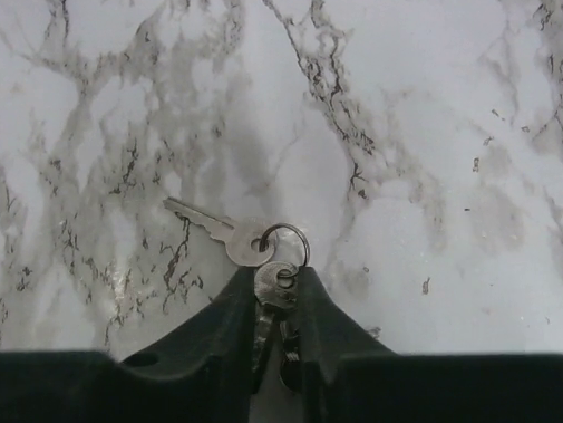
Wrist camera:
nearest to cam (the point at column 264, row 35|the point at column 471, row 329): point at column 471, row 329
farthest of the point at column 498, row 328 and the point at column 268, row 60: point at column 268, row 60
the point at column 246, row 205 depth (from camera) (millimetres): 164
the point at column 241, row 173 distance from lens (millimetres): 168
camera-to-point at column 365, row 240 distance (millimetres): 161
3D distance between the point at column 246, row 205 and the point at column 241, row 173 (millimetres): 13
